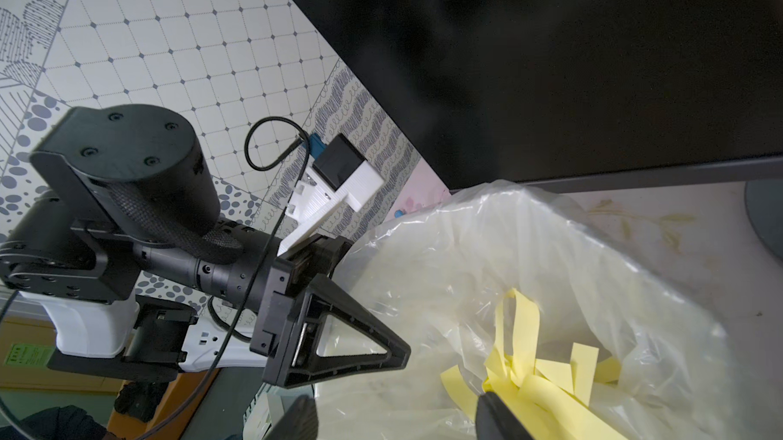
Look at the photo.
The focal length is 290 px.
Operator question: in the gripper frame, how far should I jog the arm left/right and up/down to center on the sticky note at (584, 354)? It's 12.9 centimetres to the right and 6.0 centimetres down in the gripper's frame.
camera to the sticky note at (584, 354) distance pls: 19.6 centimetres from the camera.
